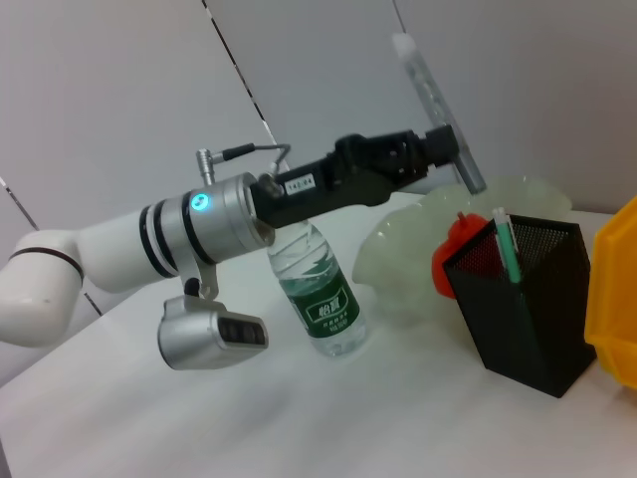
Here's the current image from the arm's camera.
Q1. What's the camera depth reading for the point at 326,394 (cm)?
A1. 55.6 centimetres

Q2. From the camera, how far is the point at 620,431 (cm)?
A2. 40.1 centimetres

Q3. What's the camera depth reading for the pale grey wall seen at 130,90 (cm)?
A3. 93.5 centimetres

